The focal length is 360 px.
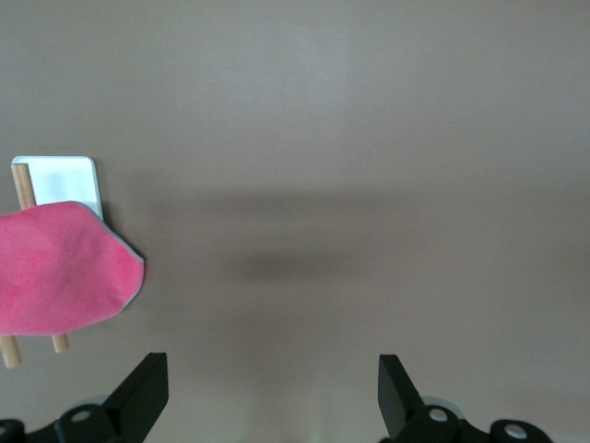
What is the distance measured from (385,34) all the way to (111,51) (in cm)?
34.8

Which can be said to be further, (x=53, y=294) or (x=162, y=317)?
(x=162, y=317)

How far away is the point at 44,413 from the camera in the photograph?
0.604 metres

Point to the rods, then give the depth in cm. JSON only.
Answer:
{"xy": [23, 185], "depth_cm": 39.2}

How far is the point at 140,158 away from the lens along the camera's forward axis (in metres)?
0.486

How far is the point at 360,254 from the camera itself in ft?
1.732

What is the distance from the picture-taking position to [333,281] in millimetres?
540

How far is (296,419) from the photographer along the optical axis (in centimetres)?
61.2

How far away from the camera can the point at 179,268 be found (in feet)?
1.746

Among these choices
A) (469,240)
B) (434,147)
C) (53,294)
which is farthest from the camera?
(469,240)

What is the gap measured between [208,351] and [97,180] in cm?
30.8

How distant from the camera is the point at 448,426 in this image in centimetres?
9.8

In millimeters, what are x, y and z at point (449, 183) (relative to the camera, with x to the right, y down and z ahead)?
(213, -59, 500)

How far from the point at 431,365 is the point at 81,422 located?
0.586 m

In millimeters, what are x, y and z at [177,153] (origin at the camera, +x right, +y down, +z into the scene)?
(-164, -98, 485)

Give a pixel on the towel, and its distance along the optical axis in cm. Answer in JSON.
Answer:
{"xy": [55, 272], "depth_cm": 42.1}

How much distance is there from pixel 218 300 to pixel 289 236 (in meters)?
0.151

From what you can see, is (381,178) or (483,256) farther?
(483,256)

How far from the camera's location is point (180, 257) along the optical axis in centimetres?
52.7
